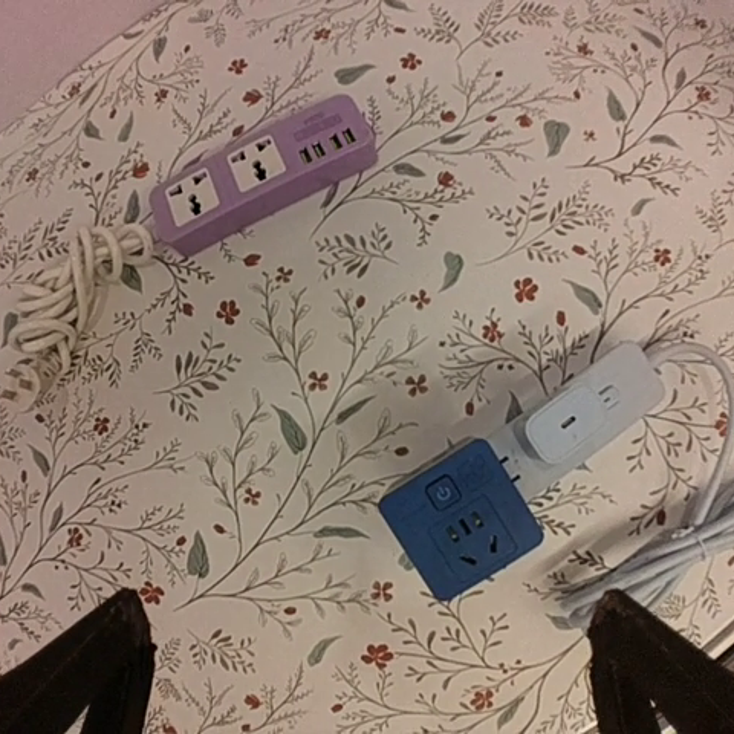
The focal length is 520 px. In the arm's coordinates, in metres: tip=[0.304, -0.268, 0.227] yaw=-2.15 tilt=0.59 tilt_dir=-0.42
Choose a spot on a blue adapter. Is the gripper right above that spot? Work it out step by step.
Blue adapter: at (461, 526)
Where the gripper would land: (402, 522)
Error right in the picture ≈ 0.026 m
Error up in the picture ≈ -0.002 m
Picture right, in the arm's axes = (cos(yaw), sin(yaw)) = (cos(-2.15), sin(-2.15)) = (-0.547, -0.837)
Picture up, in the arm's axes = (-sin(yaw), cos(yaw)) = (0.837, -0.547)
Move = error right * picture right + error up * picture up = 0.026 * (-0.547, -0.837) + (-0.002) * (0.837, -0.547) = (-0.016, -0.021) m
Goal = tip + move = (0.304, -0.268) + (-0.016, -0.021) = (0.288, -0.289) m
Length of the move = sqrt((-0.016)^2 + (-0.021)^2) = 0.026 m
Lined up (within 0.02 m)? 0.026 >= 0.02, so no
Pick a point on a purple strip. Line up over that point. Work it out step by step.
Purple strip: at (260, 173)
Where the gripper would land: (402, 522)
Error right in the picture ≈ -0.093 m
Error up in the picture ≈ 0.209 m
Picture right, in the arm's axes = (cos(yaw), sin(yaw)) = (cos(-2.15), sin(-2.15)) = (-0.547, -0.837)
Picture up, in the arm's axes = (-sin(yaw), cos(yaw)) = (0.837, -0.547)
Move = error right * picture right + error up * picture up = -0.093 * (-0.547, -0.837) + 0.209 * (0.837, -0.547) = (0.226, -0.036) m
Goal = tip + move = (0.304, -0.268) + (0.226, -0.036) = (0.530, -0.304) m
Length of the move = sqrt(0.226^2 + (-0.036)^2) = 0.229 m
Already lined up (within 0.02 m)? 0.229 >= 0.02, so no
